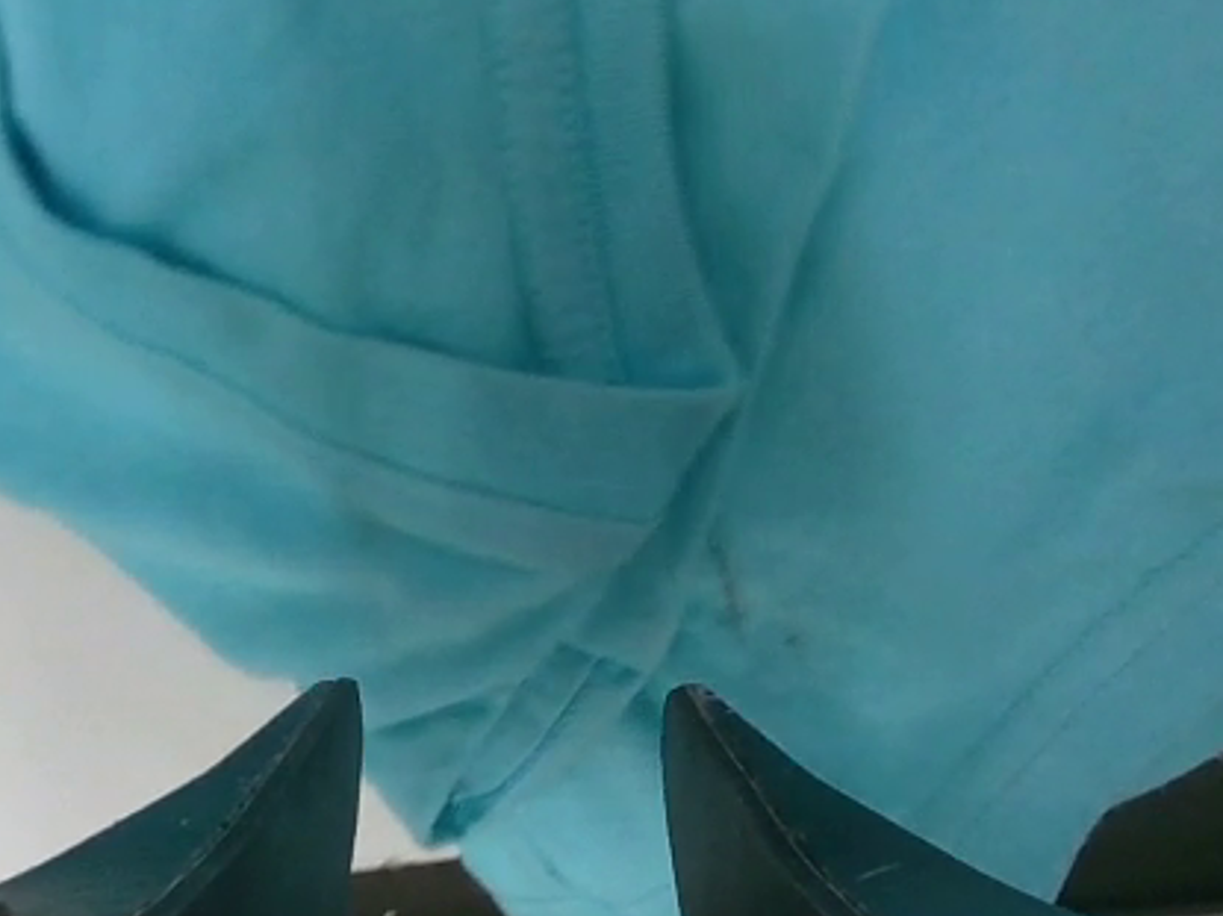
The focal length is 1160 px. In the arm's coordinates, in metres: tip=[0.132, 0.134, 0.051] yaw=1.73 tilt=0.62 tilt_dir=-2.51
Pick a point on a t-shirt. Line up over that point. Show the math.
T-shirt: at (626, 372)
Spot straight below the gripper: (552, 660)
Offset right in the picture ≈ 0.010 m
Offset up in the picture ≈ 0.041 m
Picture right, in the arm's axes = (cos(yaw), sin(yaw)) = (cos(1.73), sin(1.73)) = (-0.159, 0.987)
Picture up, in the arm's axes = (-sin(yaw), cos(yaw)) = (-0.987, -0.159)
Move = offset right * picture right + offset up * picture up = 0.010 * (-0.159, 0.987) + 0.041 * (-0.987, -0.159) = (-0.042, 0.003) m
New position = tip + move = (0.132, 0.134) + (-0.042, 0.003) = (0.090, 0.137) m
Length of the move = sqrt((-0.042)^2 + 0.003^2) = 0.042 m
Lined up already (within 0.02 m)? 0.042 >= 0.02, so no
